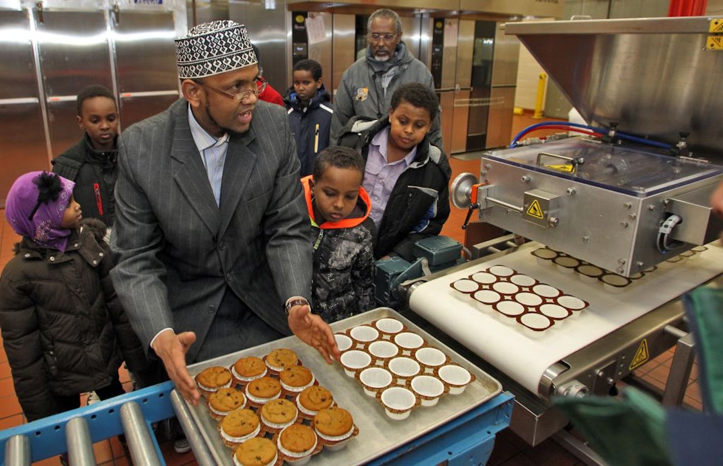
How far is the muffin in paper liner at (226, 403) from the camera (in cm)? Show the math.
Opposite edges: (208, 410), (242, 392)
Physical size ≈ 8.5 cm
Size in the image = √((242 − 208)² + (410 − 392)²) = 38 px
Focal length ≈ 510 px
Depth = focal length × physical size / size in the image = 510 × 8.5 / 38 = 114.1 cm
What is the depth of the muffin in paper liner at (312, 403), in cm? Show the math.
Opposite edges: (298, 409), (329, 391)
Physical size ≈ 8.3 cm
Size in the image = √((329 − 298)² + (409 − 391)²) = 36 px
Depth = focal length × physical size / size in the image = 510 × 8.3 / 36 = 117.6 cm
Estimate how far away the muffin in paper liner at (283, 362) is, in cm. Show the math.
Opposite edges: (266, 366), (296, 353)
Physical size ≈ 8.3 cm
Size in the image = √((296 − 266)² + (366 − 353)²) = 33 px
Depth = focal length × physical size / size in the image = 510 × 8.3 / 33 = 128.3 cm
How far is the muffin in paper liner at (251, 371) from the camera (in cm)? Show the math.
Opposite edges: (232, 375), (264, 362)
Physical size ≈ 8.5 cm
Size in the image = √((264 − 232)² + (375 − 362)²) = 35 px
Depth = focal length × physical size / size in the image = 510 × 8.5 / 35 = 123.9 cm
